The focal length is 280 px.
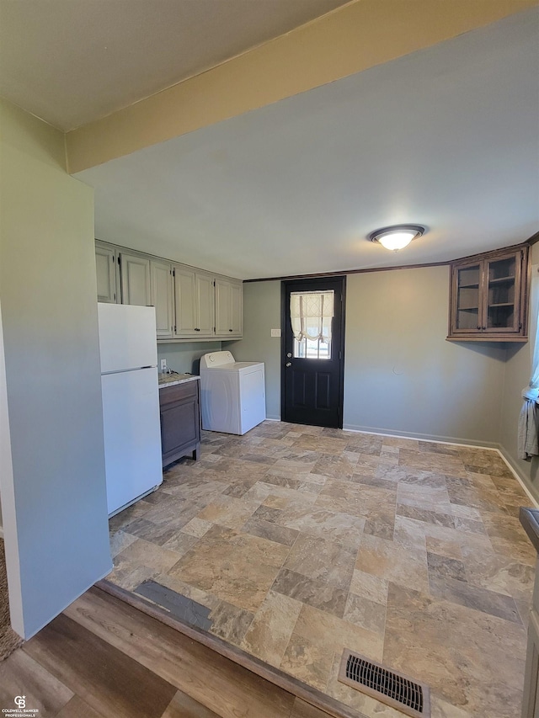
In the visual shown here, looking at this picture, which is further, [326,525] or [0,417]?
[326,525]

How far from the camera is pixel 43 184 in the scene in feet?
4.30

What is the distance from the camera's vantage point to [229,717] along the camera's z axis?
1049mm

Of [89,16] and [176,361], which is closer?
[89,16]

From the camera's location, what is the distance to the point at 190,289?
11.4ft

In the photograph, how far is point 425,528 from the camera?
2080mm

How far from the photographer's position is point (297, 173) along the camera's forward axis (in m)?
1.44

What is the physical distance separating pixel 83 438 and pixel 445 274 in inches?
156

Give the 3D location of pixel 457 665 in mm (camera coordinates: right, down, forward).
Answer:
(817, 1330, 1224)

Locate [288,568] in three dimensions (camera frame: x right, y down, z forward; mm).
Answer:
(116, 1284, 1727)

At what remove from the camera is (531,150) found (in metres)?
1.26

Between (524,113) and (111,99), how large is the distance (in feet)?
5.32

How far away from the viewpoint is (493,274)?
2988 mm

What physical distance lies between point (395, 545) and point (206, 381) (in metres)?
2.89

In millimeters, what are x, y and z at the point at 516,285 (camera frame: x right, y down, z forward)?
(2403, -712, 2742)

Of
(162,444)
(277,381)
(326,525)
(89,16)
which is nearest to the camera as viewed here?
(89,16)

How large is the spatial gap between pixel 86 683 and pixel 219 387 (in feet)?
9.63

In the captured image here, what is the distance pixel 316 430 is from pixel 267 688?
10.1 ft

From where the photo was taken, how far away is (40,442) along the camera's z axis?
1.34 meters

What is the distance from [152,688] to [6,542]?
0.89 m

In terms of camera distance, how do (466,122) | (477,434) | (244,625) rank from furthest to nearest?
(477,434) > (244,625) > (466,122)

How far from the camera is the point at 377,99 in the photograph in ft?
3.20

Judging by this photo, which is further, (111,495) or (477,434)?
(477,434)
